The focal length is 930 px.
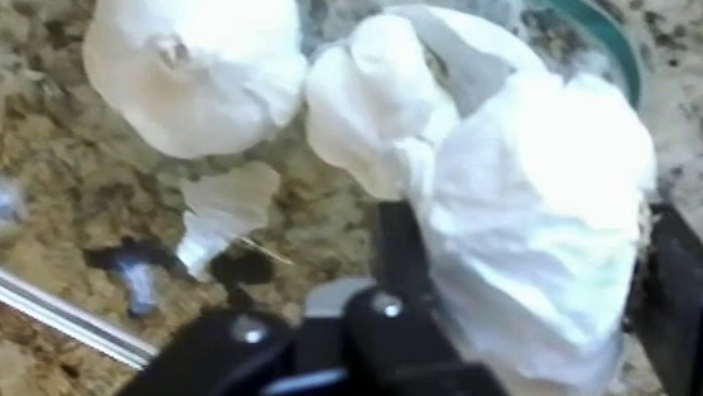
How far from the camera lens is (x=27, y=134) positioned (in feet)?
1.00

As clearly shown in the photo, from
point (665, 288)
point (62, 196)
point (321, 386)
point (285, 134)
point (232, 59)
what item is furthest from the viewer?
point (62, 196)

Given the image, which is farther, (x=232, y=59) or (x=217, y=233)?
(x=217, y=233)

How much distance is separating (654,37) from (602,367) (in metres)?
0.15

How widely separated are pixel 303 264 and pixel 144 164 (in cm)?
6.4

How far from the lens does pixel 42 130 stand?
30.5cm

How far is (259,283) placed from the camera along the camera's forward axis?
13.01 inches

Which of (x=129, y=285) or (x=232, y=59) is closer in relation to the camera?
(x=232, y=59)

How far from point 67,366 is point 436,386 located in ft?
0.96

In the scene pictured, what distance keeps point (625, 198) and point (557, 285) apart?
16 mm

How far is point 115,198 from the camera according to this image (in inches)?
12.51

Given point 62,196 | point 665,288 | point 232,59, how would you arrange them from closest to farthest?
point 665,288
point 232,59
point 62,196

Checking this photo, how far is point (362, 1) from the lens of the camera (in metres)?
0.27

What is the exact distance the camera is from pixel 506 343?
0.481 feet

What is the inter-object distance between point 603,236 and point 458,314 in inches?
1.11

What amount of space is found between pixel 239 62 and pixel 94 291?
0.14 metres

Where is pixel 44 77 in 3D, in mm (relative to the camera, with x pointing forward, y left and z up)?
(293, 97, 38)

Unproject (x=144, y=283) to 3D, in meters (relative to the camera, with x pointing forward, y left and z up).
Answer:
(0.337, 0.075, -0.031)

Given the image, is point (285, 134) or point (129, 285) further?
point (129, 285)

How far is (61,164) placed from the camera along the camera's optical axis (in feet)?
1.02

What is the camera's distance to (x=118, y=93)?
24.5 cm

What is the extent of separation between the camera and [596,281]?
13.5 cm

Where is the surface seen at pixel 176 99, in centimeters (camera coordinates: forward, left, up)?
(24.2, 4.6, 2.6)
